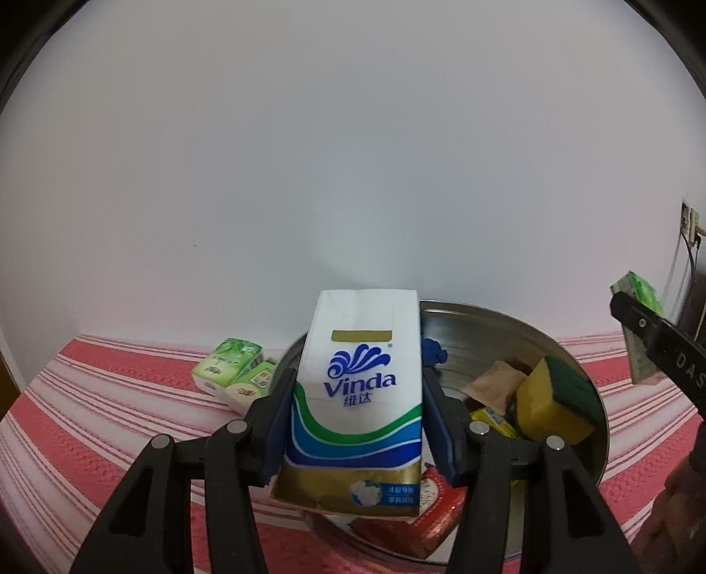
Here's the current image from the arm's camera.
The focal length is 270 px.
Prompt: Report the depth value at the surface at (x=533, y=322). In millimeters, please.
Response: 305 millimeters

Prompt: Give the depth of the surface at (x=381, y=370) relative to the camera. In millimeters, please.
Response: 107 millimeters

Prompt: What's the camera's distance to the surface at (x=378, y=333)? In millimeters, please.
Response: 122 millimeters

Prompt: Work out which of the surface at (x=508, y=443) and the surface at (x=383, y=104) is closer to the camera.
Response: The surface at (x=508, y=443)

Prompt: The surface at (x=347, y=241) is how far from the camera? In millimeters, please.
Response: 280 millimeters

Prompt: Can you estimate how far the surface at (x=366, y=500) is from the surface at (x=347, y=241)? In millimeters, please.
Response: 244 millimeters

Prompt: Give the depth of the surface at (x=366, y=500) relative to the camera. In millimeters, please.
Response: 73 millimeters

